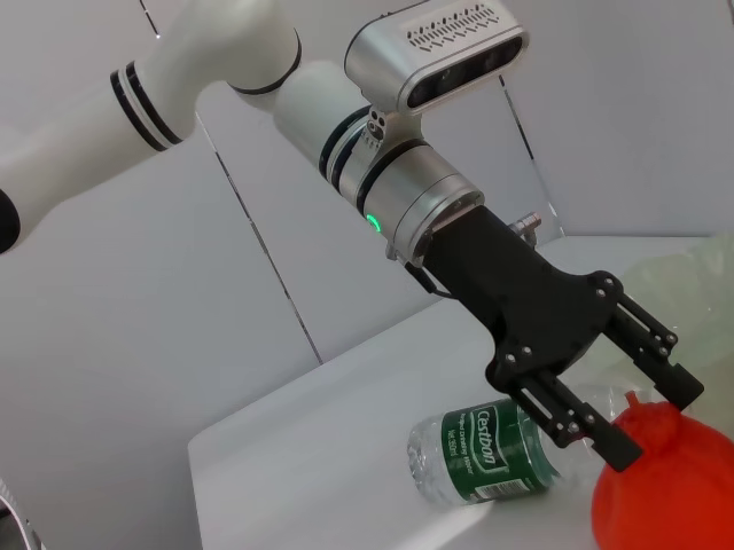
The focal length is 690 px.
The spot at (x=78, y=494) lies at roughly 0.862m from the camera.
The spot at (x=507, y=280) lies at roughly 0.358m from the camera.
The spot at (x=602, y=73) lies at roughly 0.790m from the camera.
